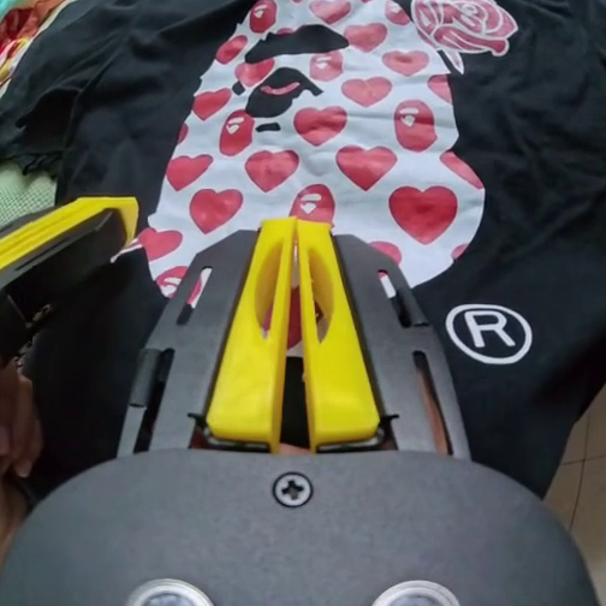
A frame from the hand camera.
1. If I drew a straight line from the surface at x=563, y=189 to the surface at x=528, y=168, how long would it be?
Approximately 1.0 in.
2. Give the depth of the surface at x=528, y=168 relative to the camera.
Approximately 6.9 in.
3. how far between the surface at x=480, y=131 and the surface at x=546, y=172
Approximately 2.0 in.
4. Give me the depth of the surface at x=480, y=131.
Approximately 7.3 in.
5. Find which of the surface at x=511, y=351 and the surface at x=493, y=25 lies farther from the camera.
The surface at x=493, y=25.
